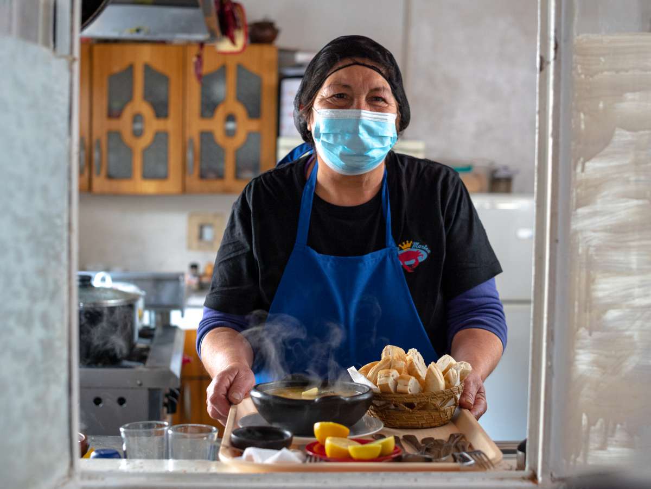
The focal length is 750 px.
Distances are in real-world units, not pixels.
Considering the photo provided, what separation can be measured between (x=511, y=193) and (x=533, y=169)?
0.78ft

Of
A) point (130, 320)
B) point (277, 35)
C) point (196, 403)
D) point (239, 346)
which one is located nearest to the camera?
point (239, 346)

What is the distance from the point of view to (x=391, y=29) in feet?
15.1

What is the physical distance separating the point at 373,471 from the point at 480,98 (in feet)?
13.3

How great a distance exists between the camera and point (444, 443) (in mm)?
1098

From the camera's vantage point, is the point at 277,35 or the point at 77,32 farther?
the point at 277,35

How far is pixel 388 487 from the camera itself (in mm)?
849

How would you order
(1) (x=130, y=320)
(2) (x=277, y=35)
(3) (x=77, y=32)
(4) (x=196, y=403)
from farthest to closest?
(2) (x=277, y=35), (4) (x=196, y=403), (1) (x=130, y=320), (3) (x=77, y=32)

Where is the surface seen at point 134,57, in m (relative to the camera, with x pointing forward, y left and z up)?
(4.20, 1.07, 1.05)

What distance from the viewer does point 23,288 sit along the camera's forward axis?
0.76 m

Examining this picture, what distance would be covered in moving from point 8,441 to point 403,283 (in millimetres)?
1050

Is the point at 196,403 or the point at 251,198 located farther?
the point at 196,403

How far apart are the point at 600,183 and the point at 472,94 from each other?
3929 millimetres

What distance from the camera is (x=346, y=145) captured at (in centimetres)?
168

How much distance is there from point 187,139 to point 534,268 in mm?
3571

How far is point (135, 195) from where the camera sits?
4.65 m

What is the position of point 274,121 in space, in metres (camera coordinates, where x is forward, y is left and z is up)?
(4.27, 0.29, 0.70)

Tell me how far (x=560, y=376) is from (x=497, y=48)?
4.11 m

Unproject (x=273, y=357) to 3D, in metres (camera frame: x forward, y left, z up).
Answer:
(1.67, 0.12, -0.25)

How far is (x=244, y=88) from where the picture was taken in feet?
13.9

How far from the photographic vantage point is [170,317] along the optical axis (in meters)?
3.76

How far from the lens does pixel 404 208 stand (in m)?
1.72

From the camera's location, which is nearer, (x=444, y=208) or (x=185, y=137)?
(x=444, y=208)
